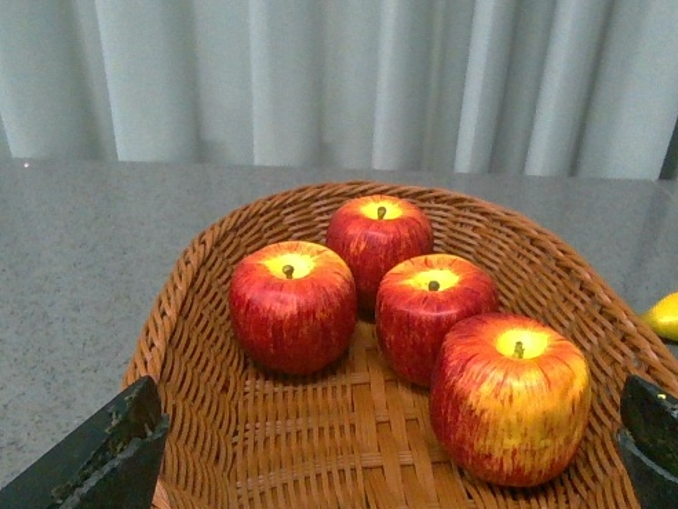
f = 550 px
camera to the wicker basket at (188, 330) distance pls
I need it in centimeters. approximately 27.2 cm
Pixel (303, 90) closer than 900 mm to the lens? yes
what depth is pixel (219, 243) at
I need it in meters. approximately 0.346 m
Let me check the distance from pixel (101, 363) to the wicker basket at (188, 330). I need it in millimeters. approximately 97 mm
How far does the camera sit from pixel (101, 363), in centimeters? approximately 33.2 cm
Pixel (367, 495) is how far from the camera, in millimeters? approximately 238 mm
